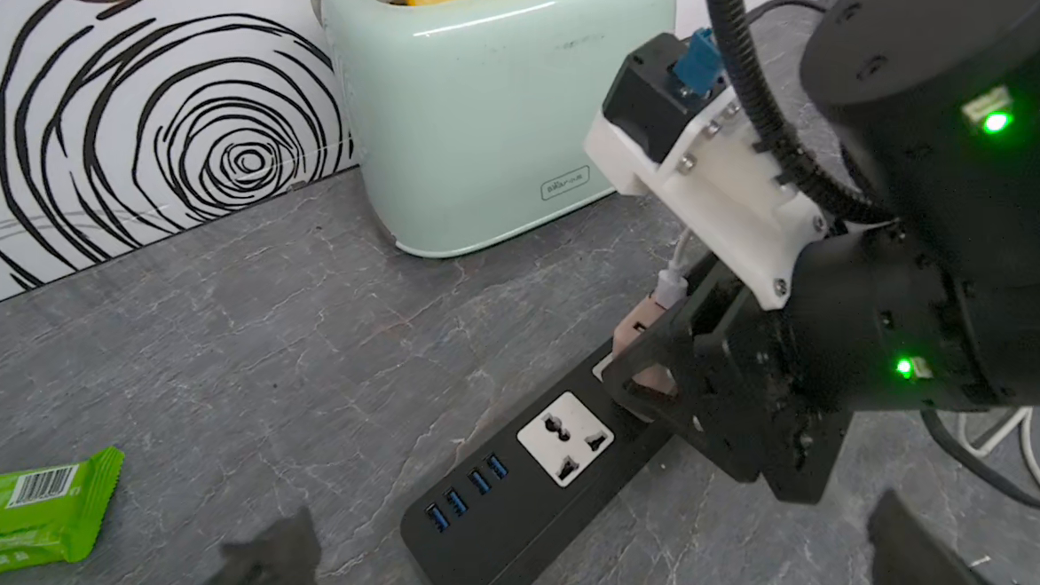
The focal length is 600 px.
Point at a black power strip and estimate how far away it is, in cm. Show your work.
Position in the image: (489, 523)
Edge pixels: (490, 438), (573, 538)
Size in the image = sqrt((573 - 490)^2 + (538 - 438)^2) = 130 px
Actual size ≈ 5.5 cm
Distance = focal length * actual size / size in the image = 600 * 5.5 / 130 = 25.4 cm
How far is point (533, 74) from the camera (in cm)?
34.8
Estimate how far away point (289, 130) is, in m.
0.488
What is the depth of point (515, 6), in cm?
32.7
